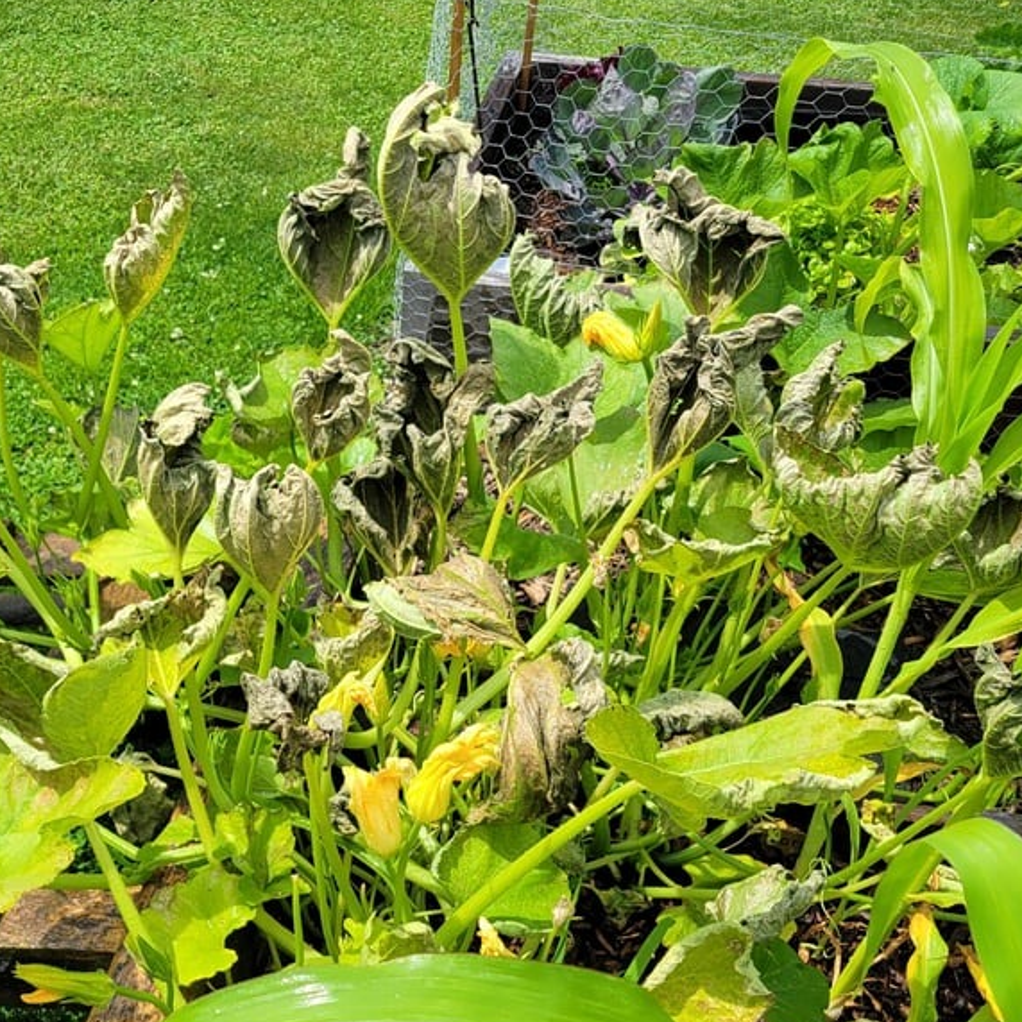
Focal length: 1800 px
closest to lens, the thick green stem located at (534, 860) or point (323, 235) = the thick green stem located at (534, 860)
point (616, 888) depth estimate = 1.69m
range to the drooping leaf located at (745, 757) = 1.27m
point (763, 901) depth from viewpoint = 1.36m
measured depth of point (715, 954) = 1.31m
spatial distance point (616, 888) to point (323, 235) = 0.65m
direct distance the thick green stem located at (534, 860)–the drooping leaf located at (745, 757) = 0.17m
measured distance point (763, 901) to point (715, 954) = 0.08m
